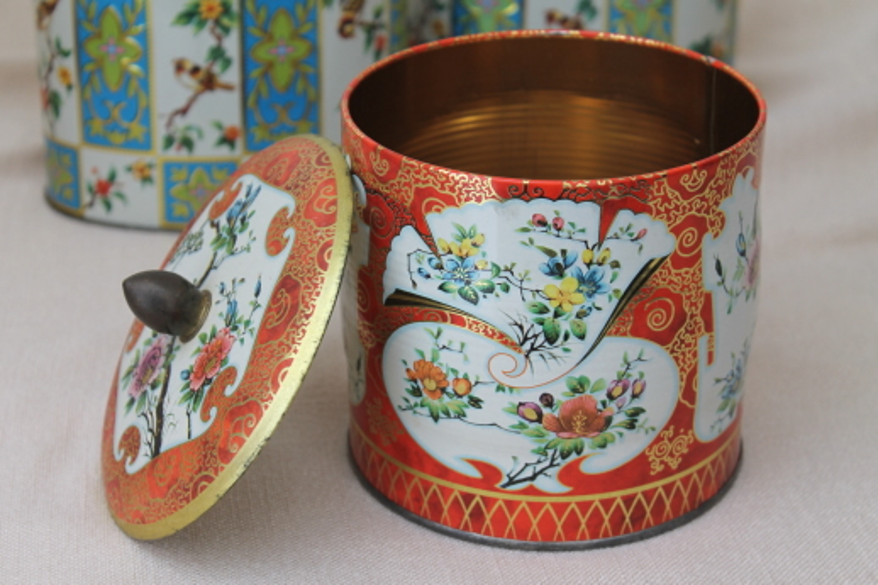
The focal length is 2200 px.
From the camera's viewpoint, the closer of the spot at pixel (811, 226) and the tin canister lid is the tin canister lid.
A string stretched from the tin canister lid at (224, 336) to the lid knob at (166, 302) would measure 2.0 cm.
Out of the spot at pixel (268, 87) and the spot at pixel (350, 158), the one further from the camera is the spot at pixel (268, 87).
The estimated depth of the lid knob at (166, 302) from the camera is 57.9 cm.
